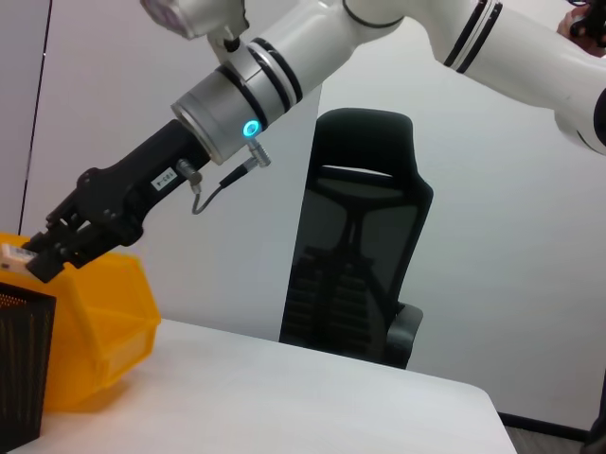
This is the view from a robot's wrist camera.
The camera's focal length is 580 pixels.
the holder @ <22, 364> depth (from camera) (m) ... 0.41
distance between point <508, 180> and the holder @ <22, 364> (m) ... 2.34
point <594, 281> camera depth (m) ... 2.52
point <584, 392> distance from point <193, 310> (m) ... 2.34
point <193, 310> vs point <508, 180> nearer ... point <193, 310>
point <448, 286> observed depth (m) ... 2.50
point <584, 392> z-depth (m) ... 2.59
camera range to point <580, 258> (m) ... 2.51
